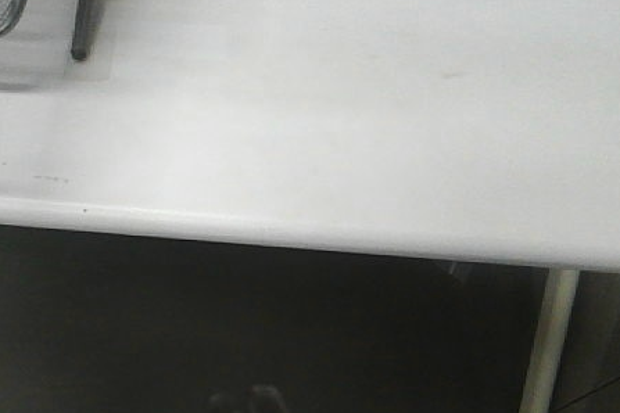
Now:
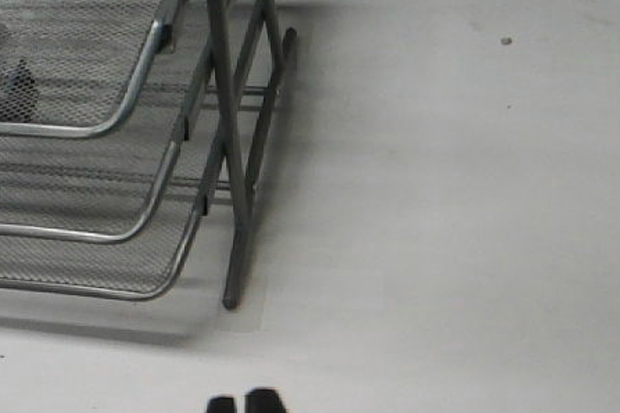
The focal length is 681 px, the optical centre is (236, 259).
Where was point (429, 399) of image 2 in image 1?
[265, 133]
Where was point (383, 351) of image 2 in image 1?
[226, 95]
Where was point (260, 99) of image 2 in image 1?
out of view
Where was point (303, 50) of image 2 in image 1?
out of view
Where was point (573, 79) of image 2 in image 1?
out of view
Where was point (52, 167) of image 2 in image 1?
out of view
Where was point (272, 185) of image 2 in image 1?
out of view
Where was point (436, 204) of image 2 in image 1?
out of view
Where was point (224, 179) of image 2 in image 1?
out of view
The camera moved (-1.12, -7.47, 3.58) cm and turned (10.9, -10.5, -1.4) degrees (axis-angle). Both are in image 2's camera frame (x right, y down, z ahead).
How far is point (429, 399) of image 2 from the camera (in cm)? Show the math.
Same point in image 1: (265, 133)
Lens distortion: small
Without the rotation = (265, 133) rotated by (-10.9, 10.5, 1.4) degrees = (393, 265)
Shift in y = 265 - 399 = -134 px
Pixels from centre = 265 - 259 = 6 px
Depth = (focal length × move down - pixels from centre × move ahead) / shift = (681 × (-7.47) - 6 × 3.58) / (-134) = (-5087.07 - 21.48) / (-134) = -5108.55 / (-134) = 38.1 cm
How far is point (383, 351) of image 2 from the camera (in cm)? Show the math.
Same point in image 1: (226, 95)
Lens distortion: small
Without the rotation = (226, 95) rotated by (-10.9, 10.5, 1.4) degrees = (353, 228)
Shift in y = 228 - 351 = -123 px
Pixels from centre = 228 - 259 = -31 px
Depth = (focal length × move down - pixels from centre × move ahead) / shift = (681 × (-7.47) - (-31) × 3.58) / (-123) = (-5087.07 - (-110.98)) / (-123) = -4976.09 / (-123) = 40.5 cm
